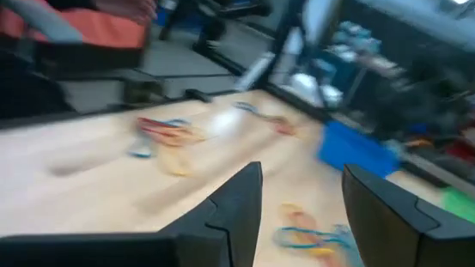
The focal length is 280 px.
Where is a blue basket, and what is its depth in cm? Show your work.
Location: (348, 148)
Edges: (323, 138), (391, 172)
Apparent size = sqrt((391 - 323)**2 + (172 - 138)**2) = 76 px
True size ~ 13.7 cm
Depth = focal length * true size / apparent size = 280 * 13.7 / 76 = 50.5 cm
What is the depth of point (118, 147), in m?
0.35
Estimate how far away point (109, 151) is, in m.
0.33
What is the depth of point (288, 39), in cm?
76.5
